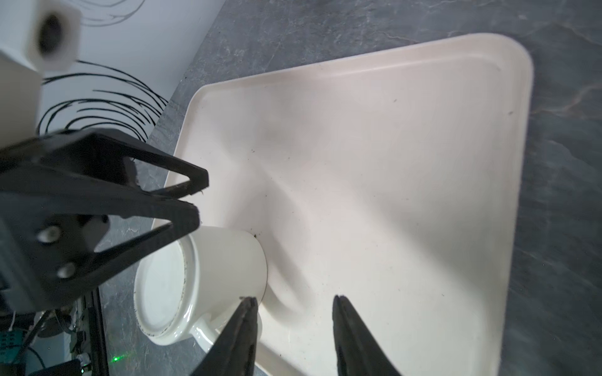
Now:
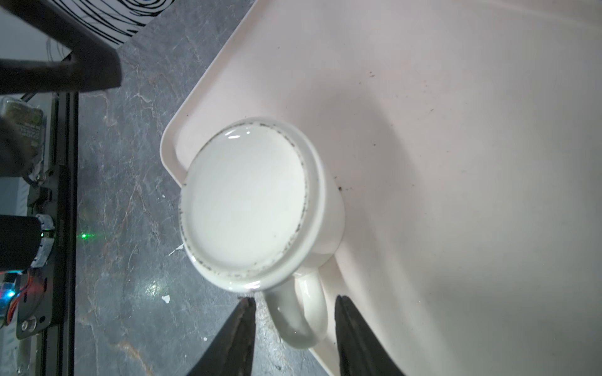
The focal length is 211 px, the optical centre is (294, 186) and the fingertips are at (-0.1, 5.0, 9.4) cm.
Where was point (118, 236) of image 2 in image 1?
[134, 345]
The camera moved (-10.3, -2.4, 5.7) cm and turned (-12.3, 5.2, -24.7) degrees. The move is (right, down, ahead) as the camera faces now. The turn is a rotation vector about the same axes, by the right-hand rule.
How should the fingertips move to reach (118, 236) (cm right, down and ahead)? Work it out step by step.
In image 1: (134, 345)
Lens distortion: small, but non-square pixels can throw off triangulation
Estimated depth ≈ 24.4 cm
Right of the camera ≈ -20.4 cm
Down from the camera ≈ 5.4 cm
Offset = (right, down, depth) - fingertips = (-20.4, 5.4, 24.4) - (-0.1, 5.0, 9.4) = (-20.3, 0.4, 15.0) cm
Between the fingers? no
